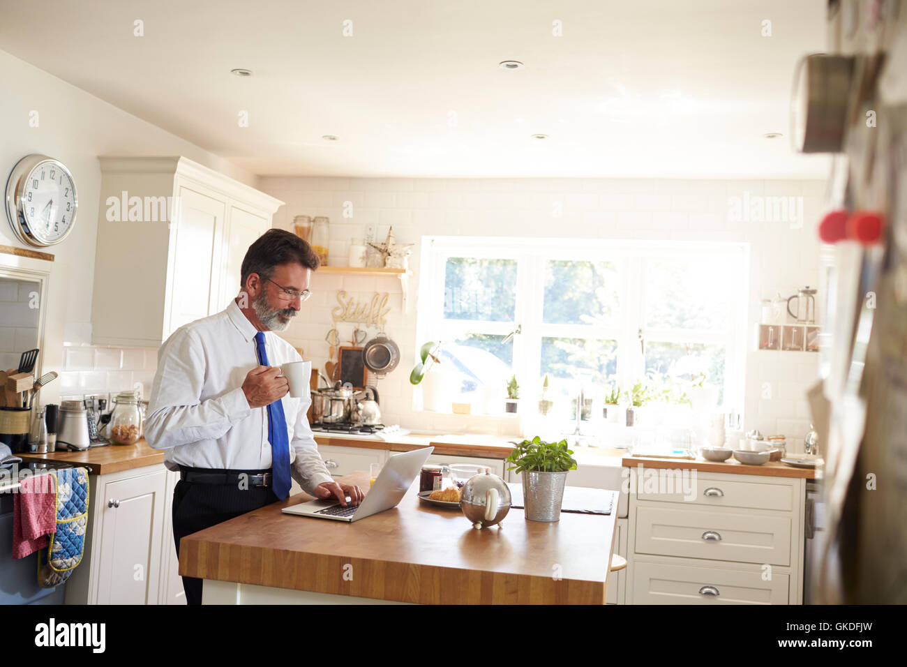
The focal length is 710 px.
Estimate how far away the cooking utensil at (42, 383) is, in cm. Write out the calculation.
Opposite edges: (56, 372), (27, 405)
Actual size ≈ 19.6 cm
Size in the image = √((56 - 27)² + (405 - 372)²) = 44 px
Distance from the camera = focal length × actual size / size in the image = 710 × 19.6 / 44 = 316.3 cm
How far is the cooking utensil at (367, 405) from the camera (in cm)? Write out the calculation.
Opposite edges: (366, 385), (372, 426)
Actual size ≈ 26.2 cm
Size in the image = √((372 - 366)² + (426 - 385)²) = 41 px
Distance from the camera = focal length × actual size / size in the image = 710 × 26.2 / 41 = 453.7 cm
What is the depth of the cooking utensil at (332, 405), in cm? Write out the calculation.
Opposite edges: (311, 402), (354, 402)
Actual size ≈ 27.3 cm
Size in the image = 354 - 311 = 43 px
Distance from the camera = focal length × actual size / size in the image = 710 × 27.3 / 43 = 450.8 cm
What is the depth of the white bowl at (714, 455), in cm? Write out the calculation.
Opposite edges: (700, 452), (732, 454)
Actual size ≈ 17.7 cm
Size in the image = √((732 - 700)² + (454 - 452)²) = 32 px
Distance from the camera = focal length × actual size / size in the image = 710 × 17.7 / 32 = 392.7 cm
